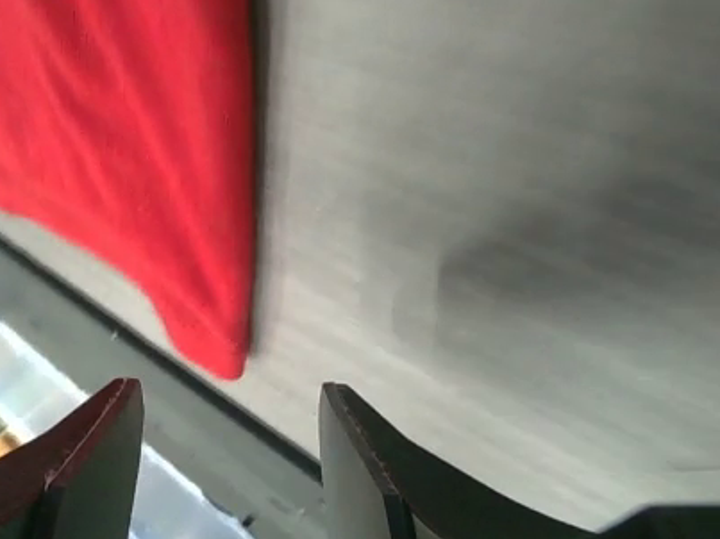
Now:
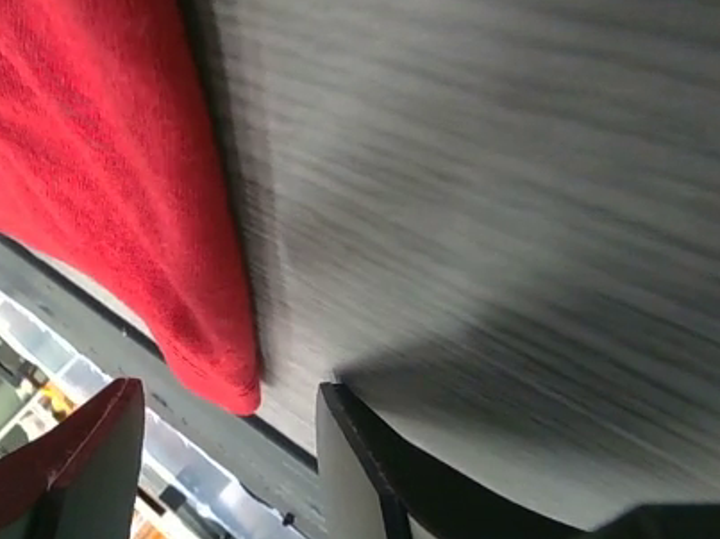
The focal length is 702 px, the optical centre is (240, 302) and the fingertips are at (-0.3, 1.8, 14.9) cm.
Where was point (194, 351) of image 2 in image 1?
[201, 306]
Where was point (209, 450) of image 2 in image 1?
[176, 460]
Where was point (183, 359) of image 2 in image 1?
[185, 323]
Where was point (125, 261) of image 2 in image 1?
[156, 223]
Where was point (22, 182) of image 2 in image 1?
[76, 159]
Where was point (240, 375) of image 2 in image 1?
[235, 330]
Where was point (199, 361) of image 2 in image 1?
[203, 316]
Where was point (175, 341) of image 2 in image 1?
[185, 300]
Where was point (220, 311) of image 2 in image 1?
[232, 264]
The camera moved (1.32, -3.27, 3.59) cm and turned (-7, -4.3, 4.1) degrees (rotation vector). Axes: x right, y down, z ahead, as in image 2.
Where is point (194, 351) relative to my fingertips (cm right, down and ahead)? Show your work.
Match in image 1: (201, 306)
Lens distortion: small
Without the rotation = (201, 306) rotated by (7, 4.3, -4.1) degrees = (251, 221)
Parallax in y = 221 − 351 = -130 px
Pixels from centre = 221 − 302 = -81 px
Depth = (focal length × move down − pixels from centre × move ahead) / parallax = (702 × (-3.27) − (-81) × 3.59) / (-130) = (-2295.54 − (-290.79)) / (-130) = -2004.75 / (-130) = 15.4 cm
Right of the camera = (x − centre x) × depth / focal length = (194 − 240) × 15.4 / 702 = -1.0 cm
Down from the camera = (y − centre y) × depth / focal length = (351 − 302) × 15.4 / 702 = 1.1 cm
Offset = (right, down, depth) − fingertips = (-1.0, 1.1, 15.4) − (-0.3, 1.8, 14.9) = (-0.7, -0.7, 0.5) cm
Would the fingertips close on that exact spot? maybe
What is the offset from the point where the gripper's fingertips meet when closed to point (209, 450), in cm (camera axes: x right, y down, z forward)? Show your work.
Match in image 1: (176, 460)
Lens distortion: small
Without the rotation = (176, 460) rotated by (7, 4.3, -4.1) degrees = (238, 374)
Parallax in y = 374 − 450 = -76 px
Pixels from centre = 374 − 302 = 72 px
Depth = (focal length × move down − pixels from centre × move ahead) / parallax = (702 × (-3.27) − 72 × 3.59) / (-76) = (-2295.54 − 258.48) / (-76) = -2554.02 / (-76) = 33.6 cm
Right of the camera = (x − centre x) × depth / focal length = (209 − 240) × 33.6 / 702 = -1.5 cm
Down from the camera = (y − centre y) × depth / focal length = (450 − 302) × 33.6 / 702 = 7.1 cm
Offset = (right, down, depth) − fingertips = (-1.5, 7.1, 33.6) − (-0.3, 1.8, 14.9) = (-1.2, 5.3, 18.7) cm
Would the fingertips close on that exact spot? no
